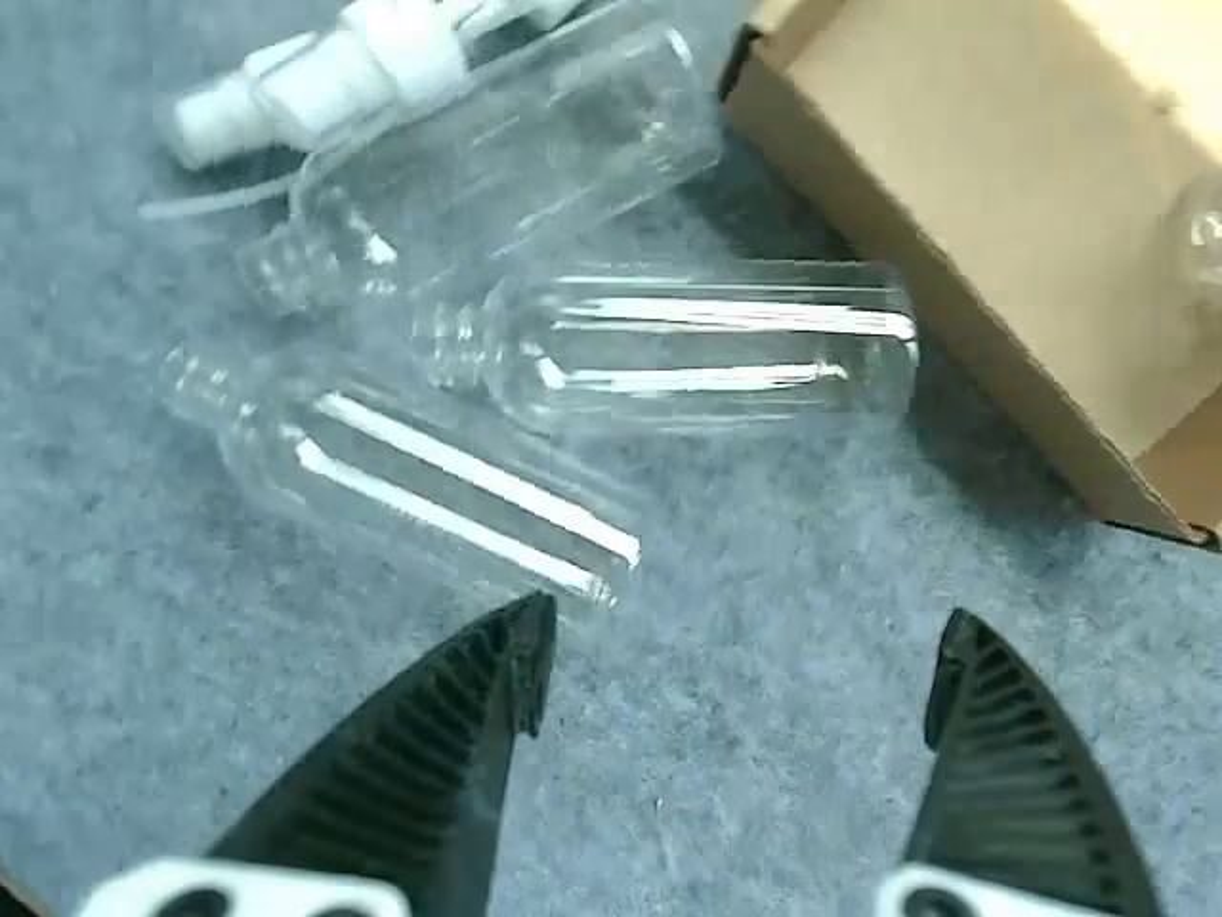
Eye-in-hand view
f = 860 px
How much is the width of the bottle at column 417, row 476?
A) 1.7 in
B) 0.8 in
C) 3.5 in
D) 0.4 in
A)
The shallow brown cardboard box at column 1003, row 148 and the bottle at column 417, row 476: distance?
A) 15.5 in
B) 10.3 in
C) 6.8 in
C)
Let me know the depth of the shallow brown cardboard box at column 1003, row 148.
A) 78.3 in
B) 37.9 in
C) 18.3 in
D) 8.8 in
D)
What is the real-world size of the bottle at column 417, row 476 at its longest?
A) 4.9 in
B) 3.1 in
A)
